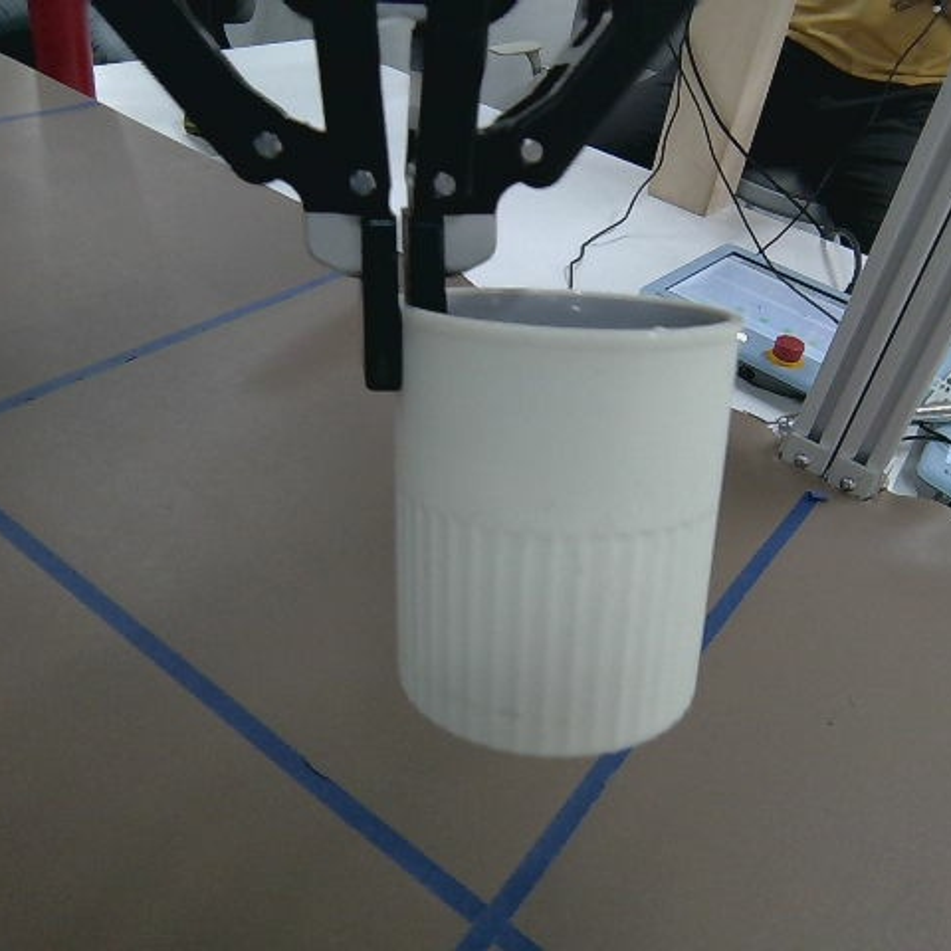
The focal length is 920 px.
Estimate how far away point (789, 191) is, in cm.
151.7
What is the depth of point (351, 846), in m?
0.359
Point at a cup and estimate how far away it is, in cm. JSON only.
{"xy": [565, 417], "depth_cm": 22.0}
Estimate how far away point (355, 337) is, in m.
0.657
